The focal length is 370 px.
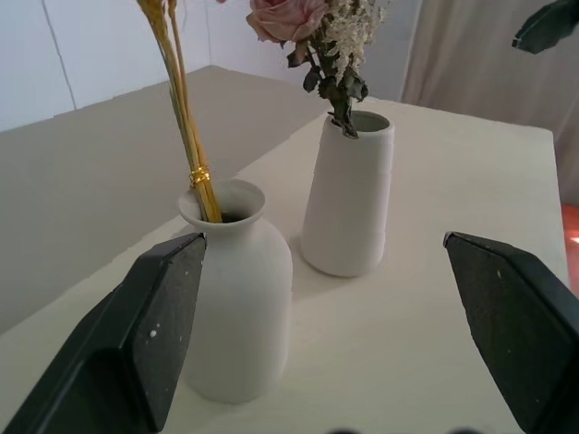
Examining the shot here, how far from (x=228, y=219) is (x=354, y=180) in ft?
0.425

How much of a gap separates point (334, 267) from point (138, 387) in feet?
0.961

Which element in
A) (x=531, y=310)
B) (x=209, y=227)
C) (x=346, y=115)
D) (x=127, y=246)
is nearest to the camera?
(x=531, y=310)

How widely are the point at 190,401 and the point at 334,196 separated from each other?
7.59 inches

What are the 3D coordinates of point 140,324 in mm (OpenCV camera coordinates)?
(-25, 18, 62)

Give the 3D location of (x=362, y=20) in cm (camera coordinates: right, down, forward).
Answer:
(4.6, -12.3, 22.6)

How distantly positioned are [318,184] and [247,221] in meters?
0.143

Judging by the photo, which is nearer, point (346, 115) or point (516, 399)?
point (516, 399)

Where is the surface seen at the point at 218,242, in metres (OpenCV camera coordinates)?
(-0.039, 0.014, 0.197)

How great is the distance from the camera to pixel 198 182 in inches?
7.66

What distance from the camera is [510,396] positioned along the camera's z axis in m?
0.074

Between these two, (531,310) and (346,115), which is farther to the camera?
(346,115)

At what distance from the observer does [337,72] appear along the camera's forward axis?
0.236 metres

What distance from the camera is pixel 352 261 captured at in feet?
1.131

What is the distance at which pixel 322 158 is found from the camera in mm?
312

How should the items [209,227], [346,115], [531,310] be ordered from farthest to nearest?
[346,115] > [209,227] > [531,310]

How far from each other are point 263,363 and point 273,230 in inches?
3.77

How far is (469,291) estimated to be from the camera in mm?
91

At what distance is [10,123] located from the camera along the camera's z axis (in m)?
0.585

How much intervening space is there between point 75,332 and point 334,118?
255 mm

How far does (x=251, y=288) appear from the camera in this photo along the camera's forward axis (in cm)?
20.9

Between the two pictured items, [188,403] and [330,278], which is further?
[330,278]

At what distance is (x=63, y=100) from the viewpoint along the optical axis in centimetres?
64.9
